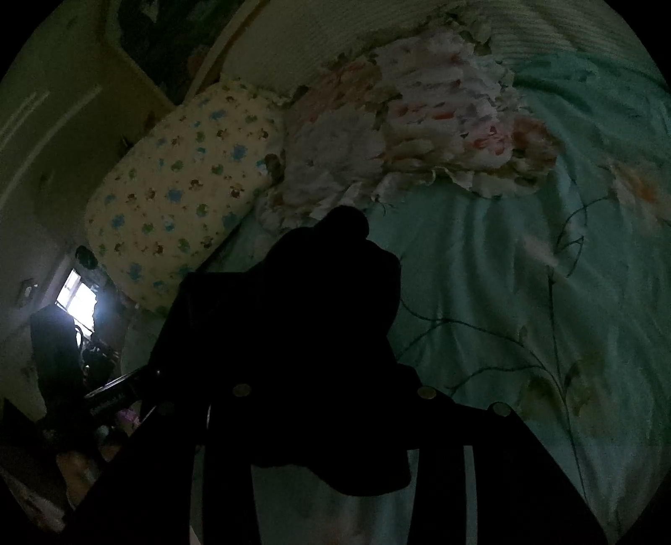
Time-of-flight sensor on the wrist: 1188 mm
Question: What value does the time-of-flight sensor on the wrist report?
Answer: The time-of-flight sensor on the wrist reports 1188 mm.

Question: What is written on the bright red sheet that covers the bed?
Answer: The sheet covering the bed is not bright red; it is teal, and no writing is visible on it.

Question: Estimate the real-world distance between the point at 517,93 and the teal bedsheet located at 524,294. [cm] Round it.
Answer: Taking depth into account, the point at 517,93 and the teal bedsheet located at 524,294 are 27 cm apart.

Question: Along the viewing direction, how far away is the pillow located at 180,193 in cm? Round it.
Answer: Relative to the camera, the pillow located at 180,193 sits at a depth of 42 cm.

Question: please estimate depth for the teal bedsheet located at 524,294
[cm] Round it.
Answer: Seen from the camera, the teal bedsheet located at 524,294 lies at a depth of 15 cm.

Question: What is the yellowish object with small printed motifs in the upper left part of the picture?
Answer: It is a pillow.

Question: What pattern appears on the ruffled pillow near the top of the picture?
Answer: A floral pattern.

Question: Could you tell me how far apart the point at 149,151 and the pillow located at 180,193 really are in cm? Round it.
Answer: A string stretched from the point at 149,151 to the pillow located at 180,193 would measure 15 cm.

